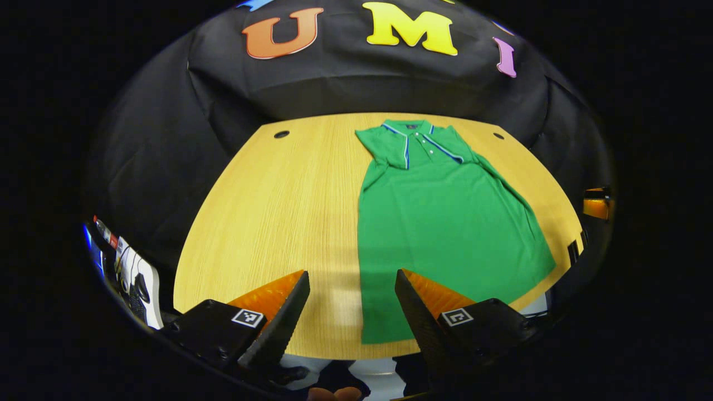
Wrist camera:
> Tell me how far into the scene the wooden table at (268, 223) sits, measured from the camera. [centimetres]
In this image, the depth of the wooden table at (268, 223) is roughly 26.9 centimetres.
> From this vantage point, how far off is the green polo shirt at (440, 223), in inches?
Relative to the camera, the green polo shirt at (440, 223) sits at a depth of 10.0 inches.
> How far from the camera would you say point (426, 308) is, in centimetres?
Along the camera's viewing axis, point (426, 308) is 8.3 centimetres out.
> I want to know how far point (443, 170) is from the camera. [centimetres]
The z-distance from the camera to point (443, 170) is 33.7 centimetres.
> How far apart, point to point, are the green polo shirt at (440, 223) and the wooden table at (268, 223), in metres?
The wooden table at (268, 223) lies at a distance from the green polo shirt at (440, 223) of about 0.277 metres.
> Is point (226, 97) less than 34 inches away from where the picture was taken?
Yes
